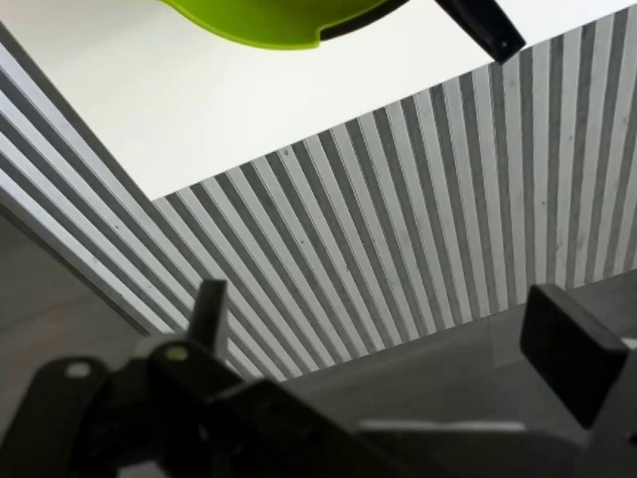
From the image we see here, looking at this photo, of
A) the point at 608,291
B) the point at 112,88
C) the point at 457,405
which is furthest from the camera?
the point at 457,405

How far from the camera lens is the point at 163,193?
0.463m

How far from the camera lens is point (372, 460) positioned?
0.252 feet

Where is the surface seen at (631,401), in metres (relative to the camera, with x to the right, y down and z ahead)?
(0.053, 0.028, 0.098)

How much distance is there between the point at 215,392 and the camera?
98 mm

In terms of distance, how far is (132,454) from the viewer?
4.38 inches

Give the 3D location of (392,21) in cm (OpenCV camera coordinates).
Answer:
(5.1, -15.3, 39.7)

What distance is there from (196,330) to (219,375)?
2.4 cm

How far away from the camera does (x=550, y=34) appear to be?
0.435m

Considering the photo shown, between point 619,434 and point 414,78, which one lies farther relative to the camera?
point 414,78

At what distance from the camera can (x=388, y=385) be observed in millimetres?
2566

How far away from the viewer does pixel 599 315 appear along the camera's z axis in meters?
2.531

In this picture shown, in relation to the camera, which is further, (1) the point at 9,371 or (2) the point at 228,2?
(1) the point at 9,371

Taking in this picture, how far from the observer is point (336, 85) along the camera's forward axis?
42.4 cm

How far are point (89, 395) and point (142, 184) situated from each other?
37.5 centimetres

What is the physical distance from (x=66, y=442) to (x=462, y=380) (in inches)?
109.42

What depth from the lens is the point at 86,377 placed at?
102 millimetres

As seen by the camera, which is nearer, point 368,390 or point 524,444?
point 524,444

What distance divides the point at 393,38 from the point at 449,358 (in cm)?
226.1

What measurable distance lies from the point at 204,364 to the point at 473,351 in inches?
99.82

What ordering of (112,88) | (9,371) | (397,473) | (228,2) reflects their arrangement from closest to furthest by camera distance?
(397,473), (228,2), (112,88), (9,371)

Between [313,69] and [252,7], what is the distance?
3.98 inches

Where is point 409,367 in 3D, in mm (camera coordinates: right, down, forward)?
(396, 570, 2479)
